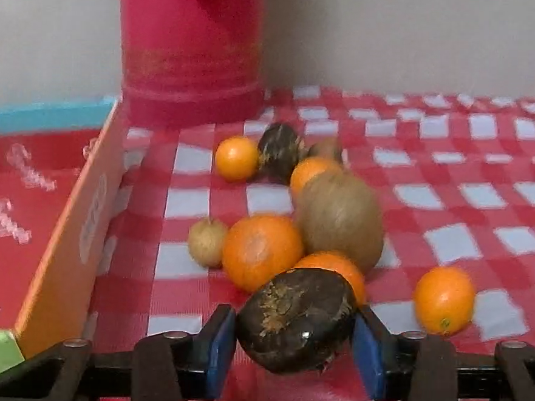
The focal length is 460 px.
(1) Is the dark brown fruit seen at (293, 325)'s width under 2.7 centimeters?
Solution: Nope.
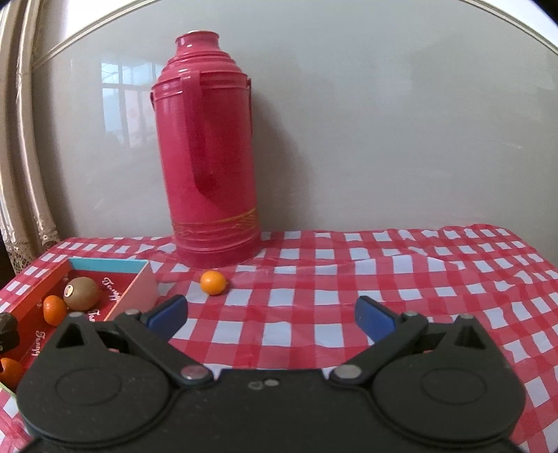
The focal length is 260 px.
(2) Is the small orange seen at (212, 280)'s width under 6 centimeters?
Solution: Yep.
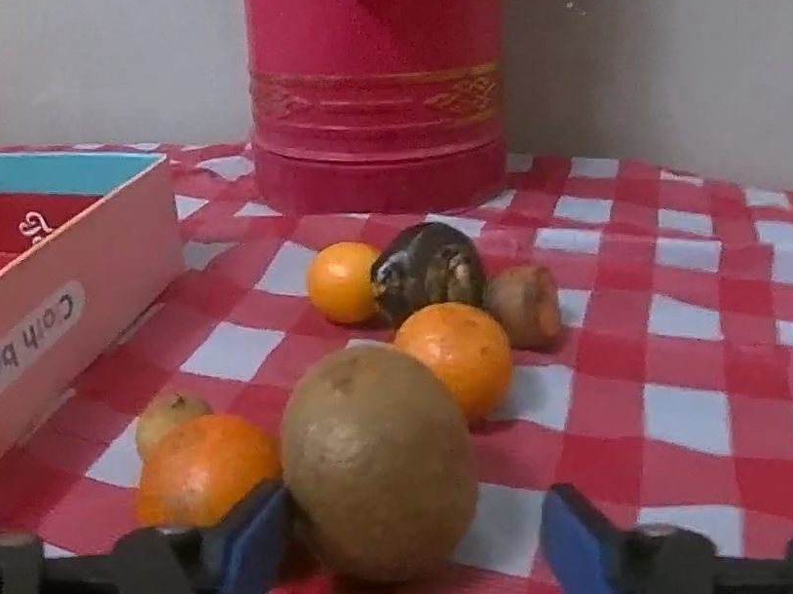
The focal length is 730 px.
(3) Is the kiwi seen at (376, 441)'s width under 7 centimeters?
Solution: Yep.
